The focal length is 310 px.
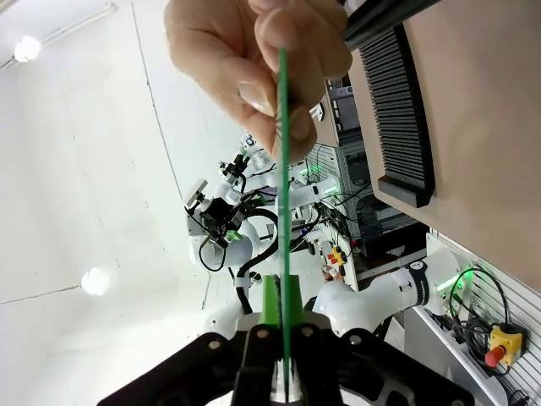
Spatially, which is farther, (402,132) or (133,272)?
(133,272)

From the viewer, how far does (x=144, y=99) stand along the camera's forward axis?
14.865 feet

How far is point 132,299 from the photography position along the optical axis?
16.945 ft

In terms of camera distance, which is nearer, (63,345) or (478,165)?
(478,165)

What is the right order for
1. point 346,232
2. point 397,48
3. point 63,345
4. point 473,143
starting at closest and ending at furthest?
1. point 473,143
2. point 397,48
3. point 346,232
4. point 63,345

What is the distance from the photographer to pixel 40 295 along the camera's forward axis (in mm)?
4178

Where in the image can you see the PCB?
(284, 169)

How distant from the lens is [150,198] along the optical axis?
16.397ft

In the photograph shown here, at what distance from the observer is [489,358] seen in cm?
48.0

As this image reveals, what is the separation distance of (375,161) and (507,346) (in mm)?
576

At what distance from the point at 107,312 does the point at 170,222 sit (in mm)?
2074

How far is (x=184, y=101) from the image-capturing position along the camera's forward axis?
15.391 ft

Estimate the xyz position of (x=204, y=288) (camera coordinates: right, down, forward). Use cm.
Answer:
(-122.4, 144.1, 526.1)

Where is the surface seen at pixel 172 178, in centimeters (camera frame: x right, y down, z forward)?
(-171.0, -52.6, 499.1)

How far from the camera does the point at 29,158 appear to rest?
4056mm

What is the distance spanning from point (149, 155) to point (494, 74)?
16.866 feet

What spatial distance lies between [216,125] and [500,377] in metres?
4.963

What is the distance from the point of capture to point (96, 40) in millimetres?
4049
